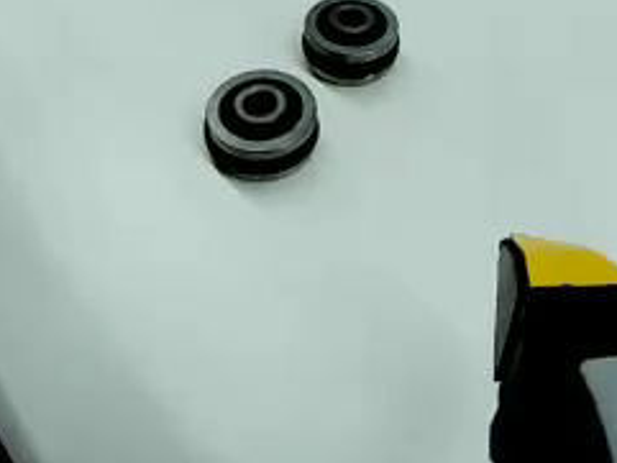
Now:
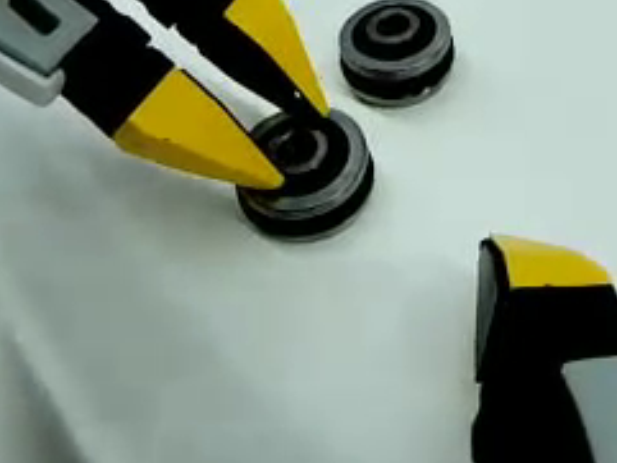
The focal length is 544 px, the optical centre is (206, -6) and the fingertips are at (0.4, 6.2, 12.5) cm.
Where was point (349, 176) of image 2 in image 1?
[299, 132]
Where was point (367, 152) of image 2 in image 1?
[315, 116]
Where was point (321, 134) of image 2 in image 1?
[281, 93]
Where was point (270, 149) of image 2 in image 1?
[236, 100]
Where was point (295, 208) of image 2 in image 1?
[250, 150]
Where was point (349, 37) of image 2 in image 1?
[313, 20]
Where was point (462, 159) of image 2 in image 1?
[392, 136]
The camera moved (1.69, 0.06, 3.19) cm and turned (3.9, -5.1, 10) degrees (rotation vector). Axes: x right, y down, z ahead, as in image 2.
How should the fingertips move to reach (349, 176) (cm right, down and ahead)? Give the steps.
Same point in image 1: (299, 132)
Lens distortion: too large to triangulate
Depth by eye ~ 14.4 cm
Right of the camera ~ 4.0 cm
Down from the camera ~ 5.2 cm
Offset = (right, down, depth) - fingertips = (4.0, 5.2, 14.4) - (0.4, 6.2, 12.5) = (3.6, -1.0, 1.9) cm
Between the fingers? no
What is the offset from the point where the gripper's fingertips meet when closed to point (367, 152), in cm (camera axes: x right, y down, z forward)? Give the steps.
Same point in image 1: (315, 116)
Lens distortion: too large to triangulate
Depth by eye ~ 14.9 cm
Right of the camera ~ 4.7 cm
Down from the camera ~ 4.6 cm
Offset = (right, down, depth) - fingertips = (4.7, 4.6, 14.9) - (0.4, 6.2, 12.5) = (4.3, -1.6, 2.4) cm
Between the fingers? no
